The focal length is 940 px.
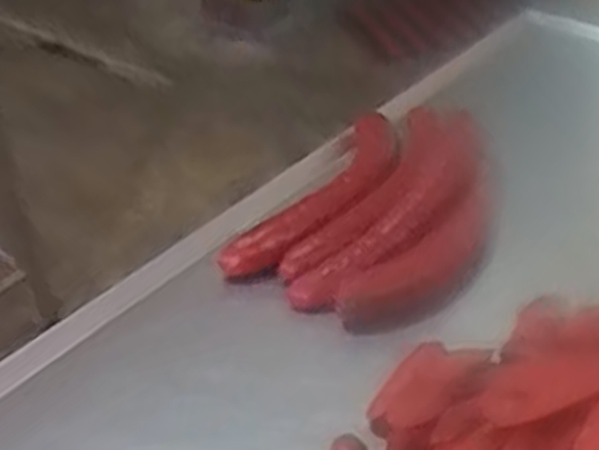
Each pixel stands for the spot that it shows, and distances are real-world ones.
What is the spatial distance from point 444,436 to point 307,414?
0.470ft

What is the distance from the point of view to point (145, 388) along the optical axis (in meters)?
0.704

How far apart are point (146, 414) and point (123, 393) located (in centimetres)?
2.7

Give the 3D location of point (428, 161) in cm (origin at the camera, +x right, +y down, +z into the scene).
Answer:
(11.4, -5.6, 82.2)

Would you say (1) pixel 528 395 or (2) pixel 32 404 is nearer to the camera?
(1) pixel 528 395

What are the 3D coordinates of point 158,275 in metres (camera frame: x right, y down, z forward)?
(-0.117, 0.042, 0.789)

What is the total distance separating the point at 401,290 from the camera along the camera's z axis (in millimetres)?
748

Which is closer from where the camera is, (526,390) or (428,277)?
(526,390)

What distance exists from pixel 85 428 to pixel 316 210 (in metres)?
0.263

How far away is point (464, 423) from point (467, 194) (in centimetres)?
28.1

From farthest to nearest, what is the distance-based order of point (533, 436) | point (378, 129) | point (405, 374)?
point (378, 129)
point (405, 374)
point (533, 436)

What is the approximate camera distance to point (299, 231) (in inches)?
30.92

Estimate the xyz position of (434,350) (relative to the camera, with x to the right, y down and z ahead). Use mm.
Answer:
(95, 88, 654)

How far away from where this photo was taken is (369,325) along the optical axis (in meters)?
0.729

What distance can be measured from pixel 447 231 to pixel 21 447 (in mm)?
365

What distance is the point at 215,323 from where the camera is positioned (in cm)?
74.5

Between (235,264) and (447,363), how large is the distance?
21.6cm

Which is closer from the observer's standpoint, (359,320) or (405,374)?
(405,374)

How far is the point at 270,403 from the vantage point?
2.259ft

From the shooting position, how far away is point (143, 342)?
73.6 centimetres

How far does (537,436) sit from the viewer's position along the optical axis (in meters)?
0.526

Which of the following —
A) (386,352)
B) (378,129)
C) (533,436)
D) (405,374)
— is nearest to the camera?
(533,436)

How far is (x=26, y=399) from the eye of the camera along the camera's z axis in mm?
692
